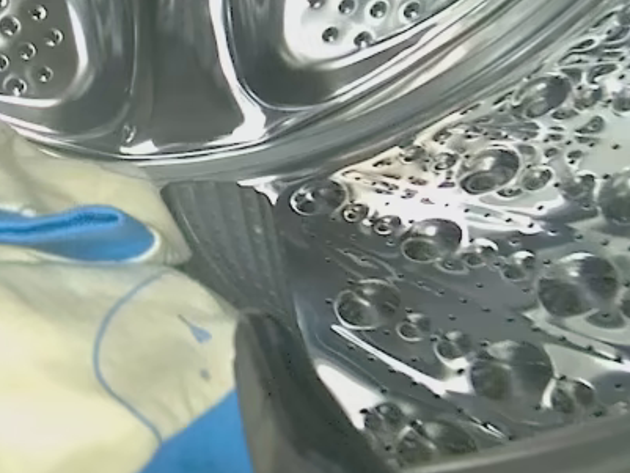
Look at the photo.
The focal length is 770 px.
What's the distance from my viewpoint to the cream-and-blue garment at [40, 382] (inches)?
It's about 6.1 inches away.

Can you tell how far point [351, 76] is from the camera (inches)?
About 15.2 inches.

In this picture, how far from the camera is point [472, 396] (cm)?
Estimated at 27.9 centimeters.

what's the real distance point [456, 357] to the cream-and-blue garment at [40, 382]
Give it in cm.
Approximately 17.1 centimeters.

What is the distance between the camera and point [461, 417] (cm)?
Point [461, 417] sits about 27.5 centimeters away.

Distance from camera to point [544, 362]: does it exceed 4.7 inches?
yep

